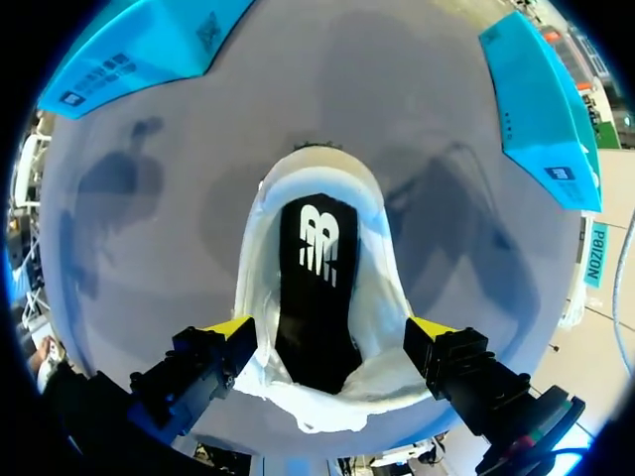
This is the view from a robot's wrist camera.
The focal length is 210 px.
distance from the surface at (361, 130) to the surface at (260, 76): 12.4 centimetres.
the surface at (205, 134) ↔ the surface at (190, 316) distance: 19.6 centimetres.
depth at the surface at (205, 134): 16.0 centimetres.
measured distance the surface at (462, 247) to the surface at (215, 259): 27.8 centimetres.
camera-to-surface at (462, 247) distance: 22.2 centimetres.
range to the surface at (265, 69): 15.5 centimetres.
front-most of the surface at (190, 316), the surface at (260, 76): The surface at (260, 76).
